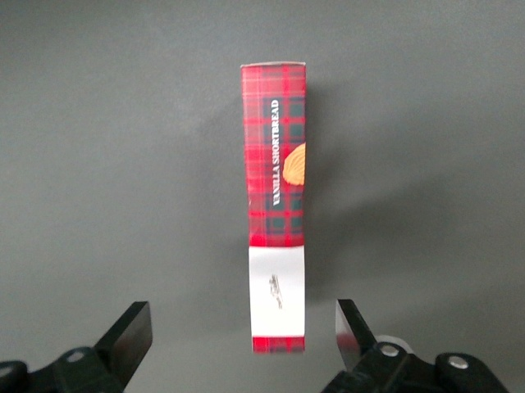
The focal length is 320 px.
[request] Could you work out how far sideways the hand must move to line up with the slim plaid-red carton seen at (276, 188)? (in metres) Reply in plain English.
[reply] The sideways correction needed to align the end effector with the slim plaid-red carton seen at (276, 188) is 0.020 metres to the right.
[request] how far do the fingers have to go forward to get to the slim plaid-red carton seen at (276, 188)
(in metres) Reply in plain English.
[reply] Along where the gripper points, the separation between its tips and the slim plaid-red carton seen at (276, 188) is 0.056 metres.
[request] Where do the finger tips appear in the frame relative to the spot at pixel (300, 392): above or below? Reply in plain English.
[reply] The finger tips appear above the spot at pixel (300, 392) in the frame.
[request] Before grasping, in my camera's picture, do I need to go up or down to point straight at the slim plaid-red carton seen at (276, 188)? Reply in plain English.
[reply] For the fingers to point right at the slim plaid-red carton seen at (276, 188), the wrist-cam view says move up.
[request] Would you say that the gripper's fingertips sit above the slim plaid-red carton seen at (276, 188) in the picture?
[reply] No.
